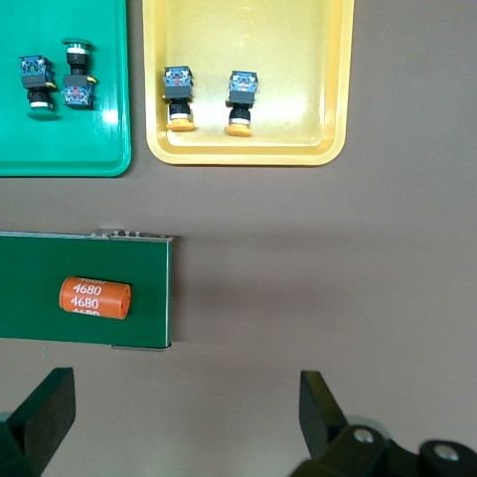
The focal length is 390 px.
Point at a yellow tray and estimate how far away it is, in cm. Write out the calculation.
Position in the image: (294, 42)
Endpoints: (145, 82), (348, 82)
Apparent span = 348 − 145 = 203 px
True span ≈ 26.5 cm
Distance = focal length × true span / apparent span = 390 × 26.5 / 203 = 50.9 cm
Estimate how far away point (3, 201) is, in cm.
57.6
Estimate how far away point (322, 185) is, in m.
0.546
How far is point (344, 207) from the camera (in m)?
0.550
